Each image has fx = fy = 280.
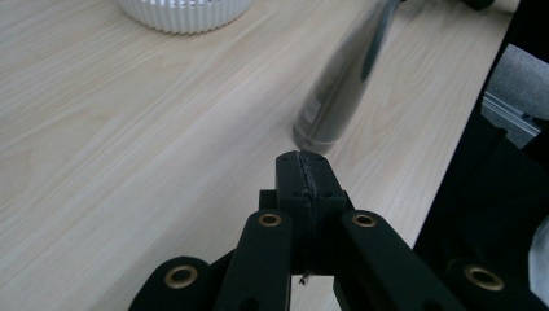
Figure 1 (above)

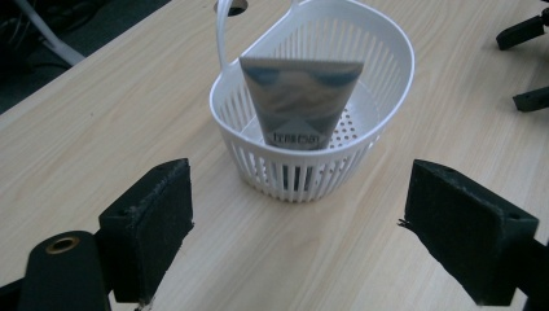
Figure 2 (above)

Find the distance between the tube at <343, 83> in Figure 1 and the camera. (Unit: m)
0.162 m
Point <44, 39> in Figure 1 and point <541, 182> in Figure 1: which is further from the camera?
point <541, 182> in Figure 1
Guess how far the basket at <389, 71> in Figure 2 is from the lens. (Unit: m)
0.237 m
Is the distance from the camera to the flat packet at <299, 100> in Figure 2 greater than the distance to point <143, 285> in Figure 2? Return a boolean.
true
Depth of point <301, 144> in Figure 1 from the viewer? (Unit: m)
0.219 m
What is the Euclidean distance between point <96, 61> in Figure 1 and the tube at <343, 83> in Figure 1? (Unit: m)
0.206 m
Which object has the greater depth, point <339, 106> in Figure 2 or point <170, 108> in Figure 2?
point <170, 108> in Figure 2
